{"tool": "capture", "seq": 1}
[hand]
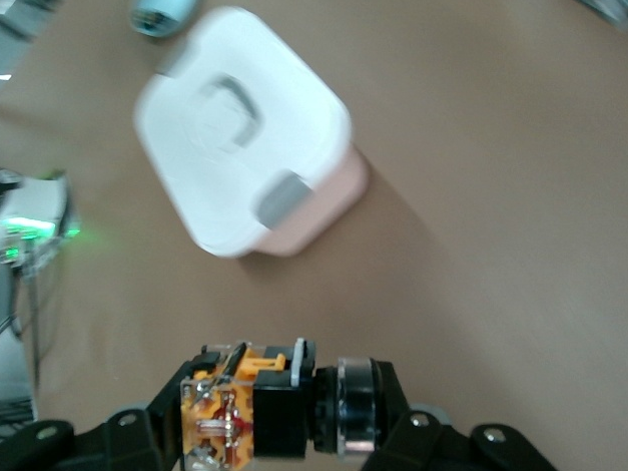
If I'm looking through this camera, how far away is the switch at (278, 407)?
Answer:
~14.2 cm
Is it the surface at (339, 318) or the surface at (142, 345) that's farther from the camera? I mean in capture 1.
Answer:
The surface at (142, 345)
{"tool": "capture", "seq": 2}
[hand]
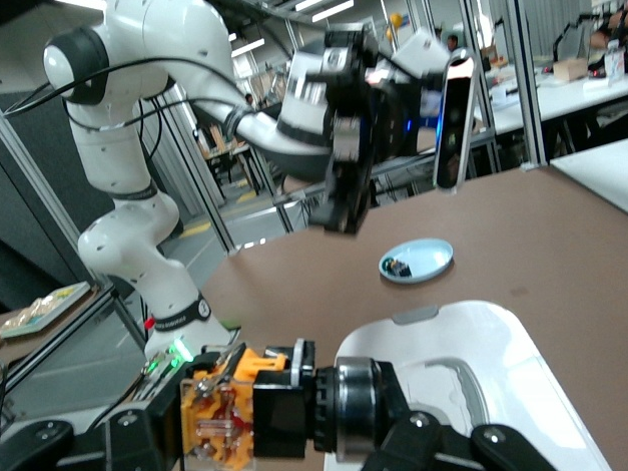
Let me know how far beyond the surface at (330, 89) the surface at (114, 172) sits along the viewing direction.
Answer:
~36.2 cm
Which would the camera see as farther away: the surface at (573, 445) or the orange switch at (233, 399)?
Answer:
The surface at (573, 445)
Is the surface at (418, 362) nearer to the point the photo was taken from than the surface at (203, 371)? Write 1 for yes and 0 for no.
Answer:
0
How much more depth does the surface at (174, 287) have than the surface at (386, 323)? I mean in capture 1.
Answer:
~18.7 cm
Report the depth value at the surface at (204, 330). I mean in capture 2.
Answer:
~87.6 cm
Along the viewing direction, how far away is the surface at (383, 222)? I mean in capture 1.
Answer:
~52.9 cm
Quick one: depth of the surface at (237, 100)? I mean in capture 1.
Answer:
~51.0 cm
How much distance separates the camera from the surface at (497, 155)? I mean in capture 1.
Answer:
~48.0 cm
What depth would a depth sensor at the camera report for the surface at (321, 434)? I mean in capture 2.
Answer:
~12.6 cm
